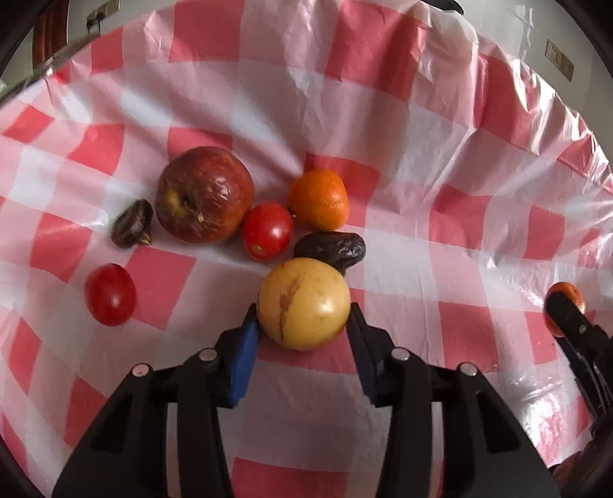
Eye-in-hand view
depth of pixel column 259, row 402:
10 centimeters
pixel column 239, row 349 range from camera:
8 centimeters
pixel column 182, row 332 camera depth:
12 centimeters
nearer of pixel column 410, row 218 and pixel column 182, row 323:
pixel column 182, row 323
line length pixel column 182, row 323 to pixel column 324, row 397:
9 centimeters
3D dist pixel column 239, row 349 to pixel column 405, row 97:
15 centimeters
